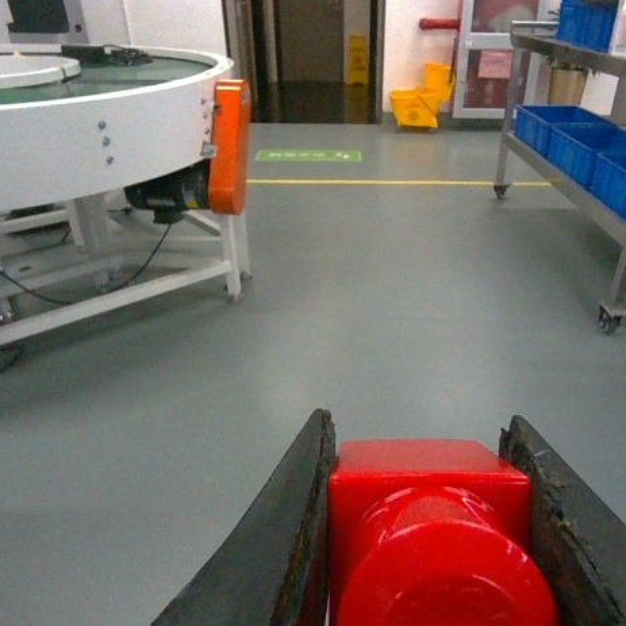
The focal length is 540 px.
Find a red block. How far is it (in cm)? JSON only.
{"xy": [429, 518], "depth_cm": 7.0}
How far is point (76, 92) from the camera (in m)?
1.677
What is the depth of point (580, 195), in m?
2.206
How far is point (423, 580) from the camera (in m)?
0.064
